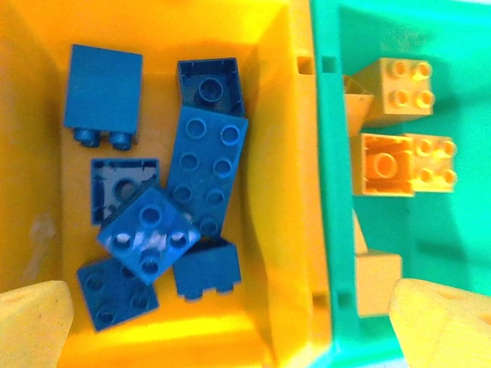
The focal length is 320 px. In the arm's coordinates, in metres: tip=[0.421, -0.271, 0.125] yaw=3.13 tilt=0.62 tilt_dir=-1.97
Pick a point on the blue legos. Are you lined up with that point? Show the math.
Blue legos: pixel (209, 164)
Where the gripper would land, going straight down: (195, 264)
Offset right in the picture ≈ 0.005 m
Offset up in the picture ≈ 0.048 m
Picture right, in the arm's axes = (cos(yaw), sin(yaw)) = (cos(3.13), sin(3.13)) = (-1.000, 0.012)
Picture up, in the arm's axes = (-sin(yaw), cos(yaw)) = (-0.012, -1.000)
Move = offset right × picture right + offset up × picture up = 0.005 × (-1.000, 0.012) + 0.048 × (-0.012, -1.000) = (-0.006, -0.048) m
Target = tip + move = (0.421, -0.271) + (-0.006, -0.048) = (0.415, -0.319) m
Length of the move = √((-0.006)² + (-0.048)²) = 0.048 m
Lined up (within 0.02 m)? 0.048 ≥ 0.02, so no
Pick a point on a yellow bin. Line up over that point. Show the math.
Yellow bin: pixel (277, 103)
Where the gripper would land, going straight down: (195, 264)
Offset right in the picture ≈ 0.031 m
Offset up in the picture ≈ 0.072 m
Picture right, in the arm's axes = (cos(yaw), sin(yaw)) = (cos(3.13), sin(3.13)) = (-1.000, 0.012)
Picture up, in the arm's axes = (-sin(yaw), cos(yaw)) = (-0.012, -1.000)
Move = offset right × picture right + offset up × picture up = 0.031 × (-1.000, 0.012) + 0.072 × (-0.012, -1.000) = (-0.032, -0.072) m
Target = tip + move = (0.421, -0.271) + (-0.032, -0.072) = (0.389, -0.343) m
Length of the move = √((-0.032)² + (-0.072)²) = 0.079 m
Already lined up (within 0.02 m)? 0.079 ≥ 0.02, so no
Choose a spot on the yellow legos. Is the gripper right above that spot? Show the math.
Yellow legos: pixel (398, 82)
Where the gripper would land, going straight down: (195, 264)
Offset right in the picture ≈ 0.111 m
Offset up in the picture ≈ 0.096 m
Picture right, in the arm's axes = (cos(yaw), sin(yaw)) = (cos(3.13), sin(3.13)) = (-1.000, 0.012)
Picture up, in the arm's axes = (-sin(yaw), cos(yaw)) = (-0.012, -1.000)
Move = offset right × picture right + offset up × picture up = 0.111 × (-1.000, 0.012) + 0.096 × (-0.012, -1.000) = (-0.112, -0.095) m
Target = tip + move = (0.421, -0.271) + (-0.112, -0.095) = (0.309, -0.366) m
Length of the move = √((-0.112)² + (-0.095)²) = 0.147 m
Lined up (within 0.02 m)? 0.147 ≥ 0.02, so no
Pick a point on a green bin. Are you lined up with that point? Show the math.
Green bin: pixel (459, 241)
Where the gripper would land, going straight down: (195, 264)
Offset right in the picture ≈ 0.168 m
Offset up in the picture ≈ 0.005 m
Picture right, in the arm's axes = (cos(yaw), sin(yaw)) = (cos(3.13), sin(3.13)) = (-1.000, 0.012)
Picture up, in the arm's axes = (-sin(yaw), cos(yaw)) = (-0.012, -1.000)
Move = offset right × picture right + offset up × picture up = 0.168 × (-1.000, 0.012) + 0.005 × (-0.012, -1.000) = (-0.168, -0.003) m
Target = tip + move = (0.421, -0.271) + (-0.168, -0.003) = (0.253, -0.274) m
Length of the move = √((-0.168)² + (-0.003)²) = 0.168 m
Lined up (within 0.02 m)? 0.168 ≥ 0.02, so no
